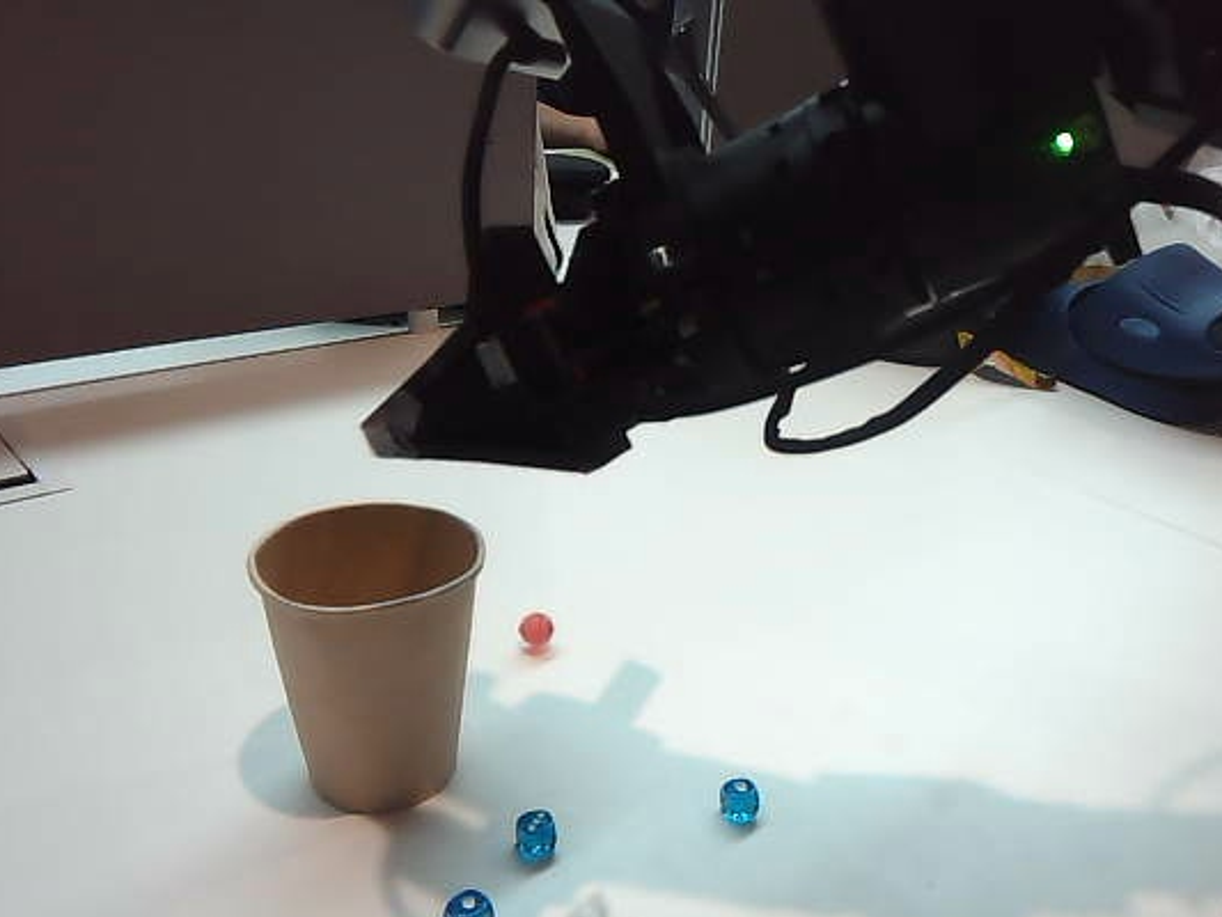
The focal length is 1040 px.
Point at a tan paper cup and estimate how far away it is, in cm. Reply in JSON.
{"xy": [365, 585], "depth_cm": 39.0}
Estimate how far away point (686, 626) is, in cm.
50.2
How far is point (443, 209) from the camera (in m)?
0.804
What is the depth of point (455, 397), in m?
0.280
